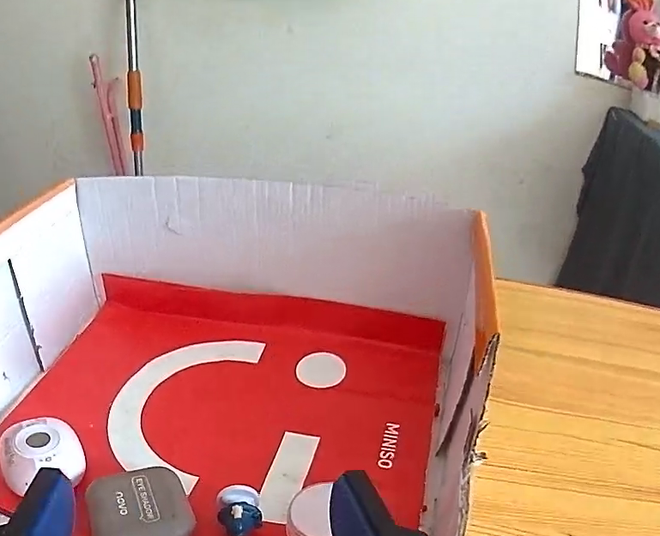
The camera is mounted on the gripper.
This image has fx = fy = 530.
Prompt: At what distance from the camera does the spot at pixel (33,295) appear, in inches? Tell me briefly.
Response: The distance between the lens and the spot at pixel (33,295) is 12.2 inches.

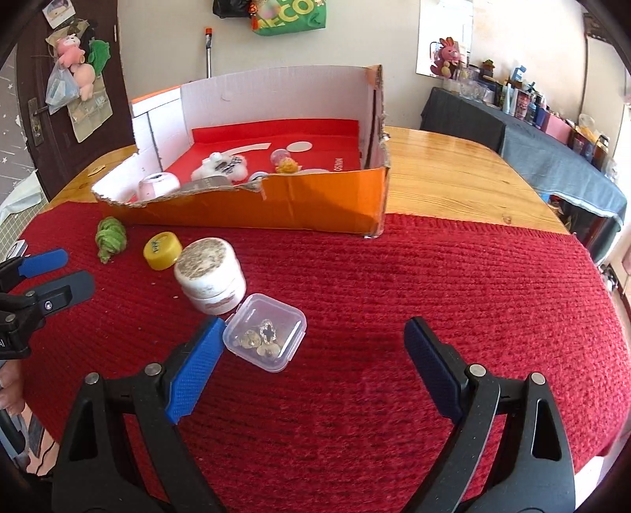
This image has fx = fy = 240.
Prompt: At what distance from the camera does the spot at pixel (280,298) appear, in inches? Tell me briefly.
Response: The distance between the lens and the spot at pixel (280,298) is 5.3 inches.

